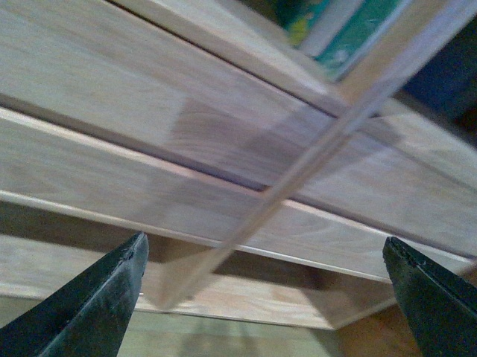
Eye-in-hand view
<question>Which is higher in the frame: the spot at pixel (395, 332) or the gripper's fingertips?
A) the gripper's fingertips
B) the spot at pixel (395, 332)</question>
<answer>A</answer>
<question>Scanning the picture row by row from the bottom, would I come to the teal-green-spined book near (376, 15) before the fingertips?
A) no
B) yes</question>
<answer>A</answer>
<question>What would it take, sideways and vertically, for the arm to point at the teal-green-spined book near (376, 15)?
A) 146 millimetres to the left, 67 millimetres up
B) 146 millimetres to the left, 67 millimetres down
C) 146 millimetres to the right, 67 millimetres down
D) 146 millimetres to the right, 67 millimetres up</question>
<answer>D</answer>
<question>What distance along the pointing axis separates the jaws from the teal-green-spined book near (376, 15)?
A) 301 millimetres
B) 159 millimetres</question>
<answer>A</answer>
